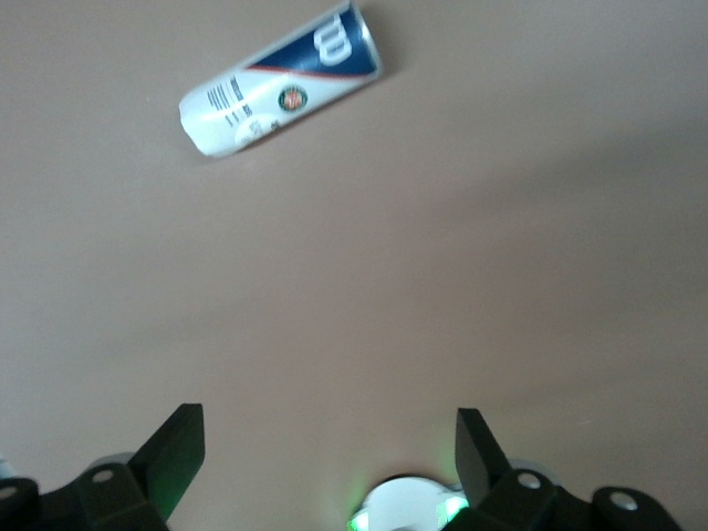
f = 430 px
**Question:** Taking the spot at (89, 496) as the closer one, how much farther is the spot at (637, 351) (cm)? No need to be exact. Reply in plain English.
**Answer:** It's 48 cm deeper.

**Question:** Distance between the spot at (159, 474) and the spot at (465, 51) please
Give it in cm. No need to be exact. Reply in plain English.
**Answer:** Around 48 cm, point to point.

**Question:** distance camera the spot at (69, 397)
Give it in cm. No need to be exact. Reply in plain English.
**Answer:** Roughly 66 cm.

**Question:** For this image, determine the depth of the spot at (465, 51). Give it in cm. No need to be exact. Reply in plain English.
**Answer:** Depth: 46 cm.

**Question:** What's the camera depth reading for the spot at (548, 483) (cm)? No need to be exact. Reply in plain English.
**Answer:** 10 cm, roughly.

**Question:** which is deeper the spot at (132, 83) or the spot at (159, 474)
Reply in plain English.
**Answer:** The spot at (132, 83) is further.

